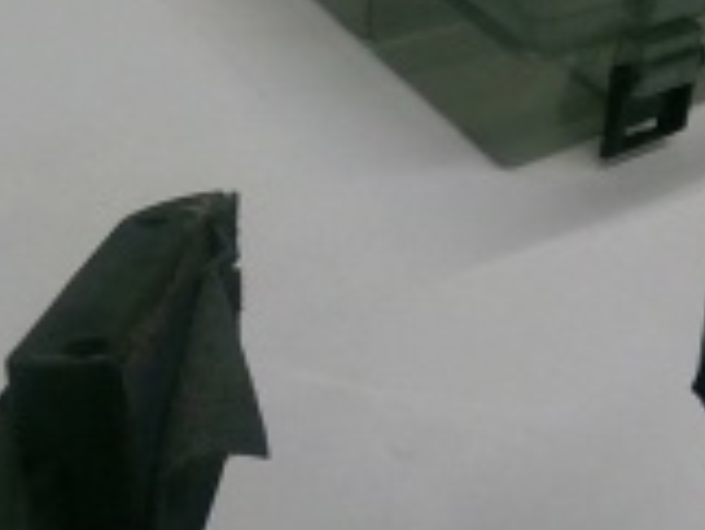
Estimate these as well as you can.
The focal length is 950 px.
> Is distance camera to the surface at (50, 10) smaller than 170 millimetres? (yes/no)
no
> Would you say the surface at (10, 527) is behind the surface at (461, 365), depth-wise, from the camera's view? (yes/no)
no
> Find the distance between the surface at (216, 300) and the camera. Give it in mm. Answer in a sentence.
The surface at (216, 300) has a depth from the camera of 102 millimetres.
